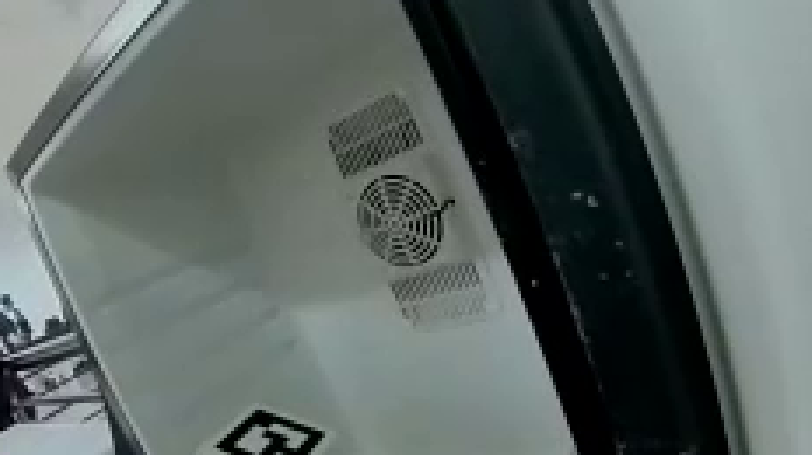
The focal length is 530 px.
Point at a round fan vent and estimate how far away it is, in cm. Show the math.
Pixel: (400, 222)
Edges: (359, 207), (442, 234)
Size in the image = sqrt((442 - 359)**2 + (234 - 207)**2) = 87 px
Physical size ~ 8.0 cm
Distance from the camera = focal length * physical size / size in the image = 530 * 8.0 / 87 = 48.7 cm
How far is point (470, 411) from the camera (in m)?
0.493
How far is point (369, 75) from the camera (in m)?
0.423
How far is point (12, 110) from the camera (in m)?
3.860
